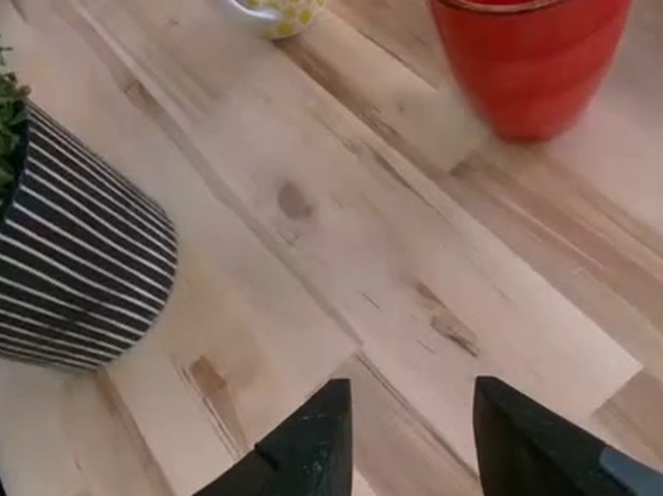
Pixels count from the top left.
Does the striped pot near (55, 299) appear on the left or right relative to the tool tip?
Left.
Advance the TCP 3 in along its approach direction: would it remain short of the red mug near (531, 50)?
Yes.
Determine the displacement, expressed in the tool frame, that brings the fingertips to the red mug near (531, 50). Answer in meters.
Right: 0.059 m / up: 0.076 m / forward: 0.156 m.
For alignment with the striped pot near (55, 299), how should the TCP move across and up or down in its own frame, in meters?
Left: 0.166 m / down: 0.037 m.
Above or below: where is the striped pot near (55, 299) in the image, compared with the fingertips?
Above.
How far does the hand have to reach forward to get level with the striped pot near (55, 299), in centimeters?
About 16.3 cm.
